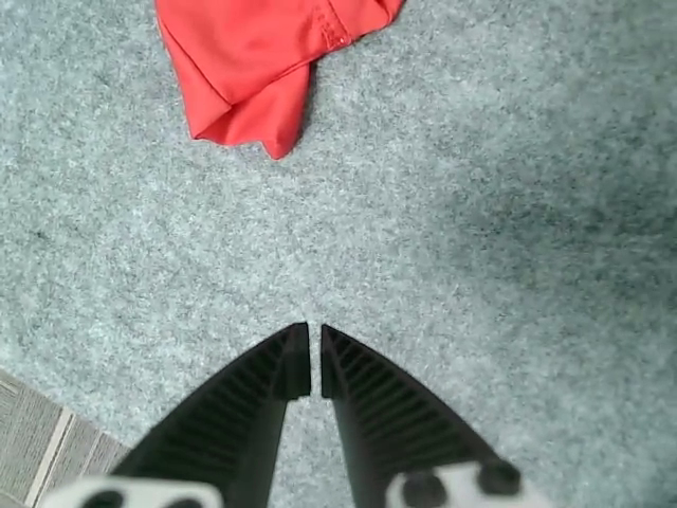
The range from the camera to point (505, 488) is 7.1 cm.
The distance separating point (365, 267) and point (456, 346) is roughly 5.2 cm.
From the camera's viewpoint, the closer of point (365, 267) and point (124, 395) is point (365, 267).
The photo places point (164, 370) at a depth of 23.4 cm.
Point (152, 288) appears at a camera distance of 22.9 cm.
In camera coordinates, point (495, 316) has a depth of 20.1 cm.
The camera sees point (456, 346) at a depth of 20.6 cm.
